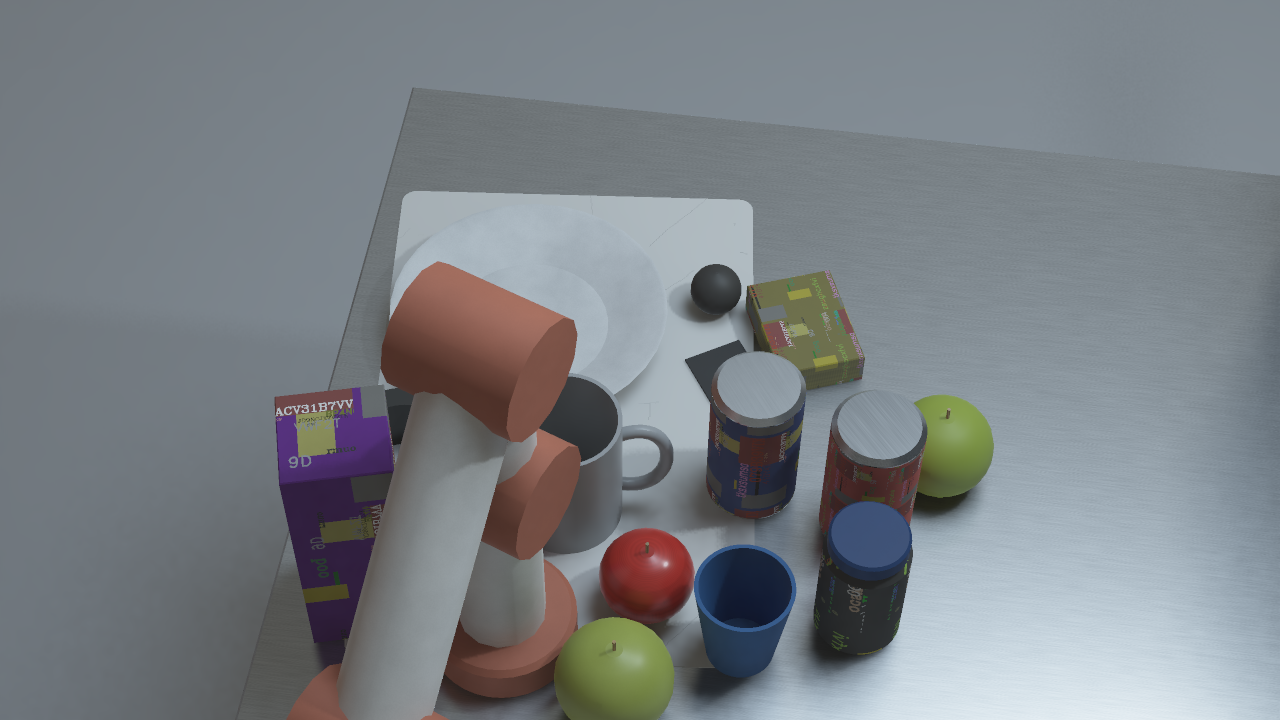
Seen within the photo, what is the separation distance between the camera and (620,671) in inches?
54.91

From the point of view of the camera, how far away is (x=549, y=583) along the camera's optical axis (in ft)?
4.854

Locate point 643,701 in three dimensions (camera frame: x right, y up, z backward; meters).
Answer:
(0.002, -0.224, -1.399)

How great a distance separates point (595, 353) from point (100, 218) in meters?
1.149

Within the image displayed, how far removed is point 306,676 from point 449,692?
0.329ft

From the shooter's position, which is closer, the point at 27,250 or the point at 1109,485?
the point at 1109,485

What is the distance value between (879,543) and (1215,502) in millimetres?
308

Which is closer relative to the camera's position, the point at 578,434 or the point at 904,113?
the point at 578,434

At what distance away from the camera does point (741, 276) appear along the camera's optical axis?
169.7 cm

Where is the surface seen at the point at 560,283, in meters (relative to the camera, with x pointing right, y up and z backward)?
(-0.063, 0.060, -1.686)

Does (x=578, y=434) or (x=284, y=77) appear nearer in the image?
(x=578, y=434)

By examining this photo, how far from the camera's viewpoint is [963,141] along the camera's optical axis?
2685 millimetres

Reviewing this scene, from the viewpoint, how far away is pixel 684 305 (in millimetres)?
1678

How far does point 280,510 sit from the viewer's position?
2.336 m

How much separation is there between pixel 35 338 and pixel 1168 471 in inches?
55.85

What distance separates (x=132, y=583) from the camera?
227.7 centimetres

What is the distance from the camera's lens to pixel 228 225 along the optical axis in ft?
8.494
